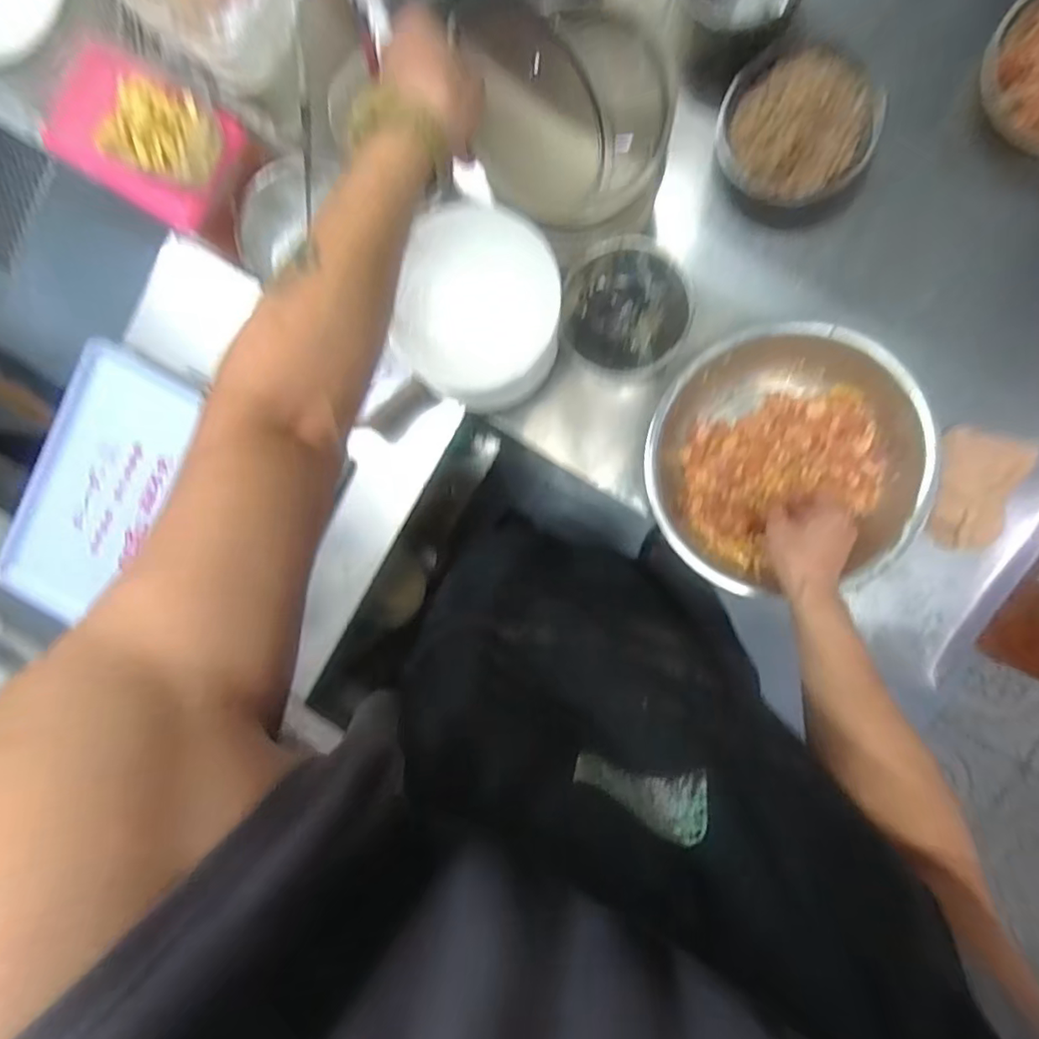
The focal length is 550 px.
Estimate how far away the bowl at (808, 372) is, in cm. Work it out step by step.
Edges: (643, 460), (938, 460)
Real size: about 36.3 cm
Apparent size = 938 - 643 = 295 px
Distance from the camera = focal length * real size / apparent size = 550 * 36.3 / 295 = 67.7 cm
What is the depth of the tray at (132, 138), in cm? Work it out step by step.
Edges: (58, 84), (225, 185)
Real size: about 22.1 cm
Apparent size = sqrt((225 - 58)^2 + (185 - 84)^2) = 195 px
Distance from the camera = focal length * real size / apparent size = 550 * 22.1 / 195 = 62.3 cm
